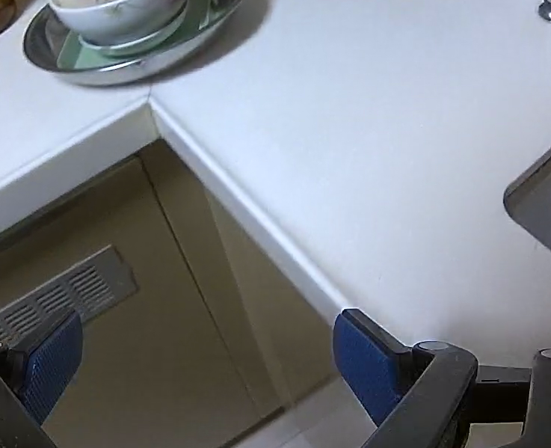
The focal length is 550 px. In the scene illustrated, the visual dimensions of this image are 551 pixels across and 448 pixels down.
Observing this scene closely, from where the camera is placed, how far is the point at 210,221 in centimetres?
57.7

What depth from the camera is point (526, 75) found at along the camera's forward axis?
0.380m

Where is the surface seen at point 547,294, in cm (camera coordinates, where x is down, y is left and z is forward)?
(3.9, -14.5, 27.4)

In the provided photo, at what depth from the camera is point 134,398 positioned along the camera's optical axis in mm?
711

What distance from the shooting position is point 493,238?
0.302m

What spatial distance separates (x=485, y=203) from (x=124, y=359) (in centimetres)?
47.6

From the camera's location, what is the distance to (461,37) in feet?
1.369

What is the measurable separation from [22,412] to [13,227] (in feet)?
1.331

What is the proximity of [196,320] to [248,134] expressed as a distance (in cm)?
35.3

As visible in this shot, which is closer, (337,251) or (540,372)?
(540,372)

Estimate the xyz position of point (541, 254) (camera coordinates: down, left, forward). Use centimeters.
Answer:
(1.9, -14.9, 29.0)

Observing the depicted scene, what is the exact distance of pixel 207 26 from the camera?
41.4 centimetres

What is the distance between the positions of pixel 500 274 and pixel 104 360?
481 millimetres

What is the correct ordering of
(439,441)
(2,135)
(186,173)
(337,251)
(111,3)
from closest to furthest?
1. (439,441)
2. (337,251)
3. (111,3)
4. (2,135)
5. (186,173)

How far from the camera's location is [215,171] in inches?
14.31

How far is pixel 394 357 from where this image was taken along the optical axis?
104mm

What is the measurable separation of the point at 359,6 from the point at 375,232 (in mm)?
243

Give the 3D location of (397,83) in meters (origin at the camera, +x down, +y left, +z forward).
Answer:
(-0.099, -0.089, 0.393)

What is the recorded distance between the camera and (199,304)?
0.660m

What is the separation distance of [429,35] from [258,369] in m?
0.590

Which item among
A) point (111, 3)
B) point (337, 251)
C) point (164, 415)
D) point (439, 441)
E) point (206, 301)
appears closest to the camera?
point (439, 441)

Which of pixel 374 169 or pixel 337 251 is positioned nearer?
pixel 337 251

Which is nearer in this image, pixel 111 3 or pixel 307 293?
pixel 307 293
